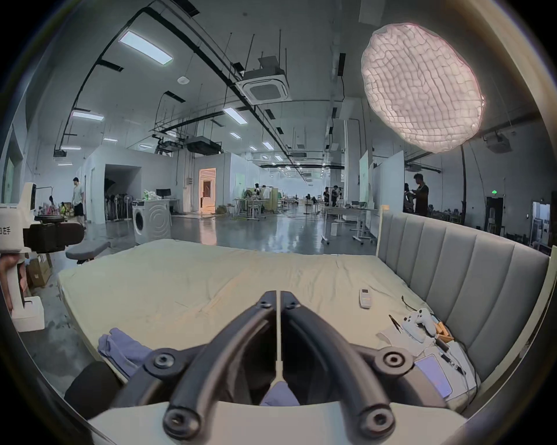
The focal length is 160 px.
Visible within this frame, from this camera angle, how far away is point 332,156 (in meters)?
6.79

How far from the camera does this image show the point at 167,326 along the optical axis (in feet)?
1.27

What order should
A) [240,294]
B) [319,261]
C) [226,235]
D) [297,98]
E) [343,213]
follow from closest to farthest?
1. [240,294]
2. [319,261]
3. [343,213]
4. [226,235]
5. [297,98]

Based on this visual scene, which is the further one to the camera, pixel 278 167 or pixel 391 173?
pixel 278 167

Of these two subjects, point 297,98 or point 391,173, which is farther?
point 297,98

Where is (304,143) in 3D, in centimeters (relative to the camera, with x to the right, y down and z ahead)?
(122.5, -381.5, 729.5)

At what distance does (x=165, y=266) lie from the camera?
82.8 cm

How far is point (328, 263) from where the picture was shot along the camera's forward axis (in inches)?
40.46

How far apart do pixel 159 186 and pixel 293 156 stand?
6.37 metres

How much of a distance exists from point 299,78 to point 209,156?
5.26 m

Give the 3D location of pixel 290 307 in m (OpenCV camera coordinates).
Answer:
(0.007, 0.048, 0.085)

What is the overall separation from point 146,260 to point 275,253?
93.4 centimetres

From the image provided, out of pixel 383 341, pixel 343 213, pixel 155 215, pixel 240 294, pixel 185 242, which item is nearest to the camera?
pixel 383 341

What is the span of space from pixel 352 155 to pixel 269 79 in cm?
411.7

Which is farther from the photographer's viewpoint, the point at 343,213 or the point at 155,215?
the point at 343,213

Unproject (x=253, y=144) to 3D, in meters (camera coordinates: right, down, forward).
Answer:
(-1.222, -3.805, 7.402)

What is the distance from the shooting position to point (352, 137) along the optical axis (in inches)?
206.85

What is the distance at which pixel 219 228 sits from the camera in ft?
14.76

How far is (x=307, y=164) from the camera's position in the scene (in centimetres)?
715.8

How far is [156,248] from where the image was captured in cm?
111.4

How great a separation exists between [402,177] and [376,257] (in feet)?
6.40

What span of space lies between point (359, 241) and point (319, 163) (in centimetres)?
500.4

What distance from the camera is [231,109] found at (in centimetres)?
386.1
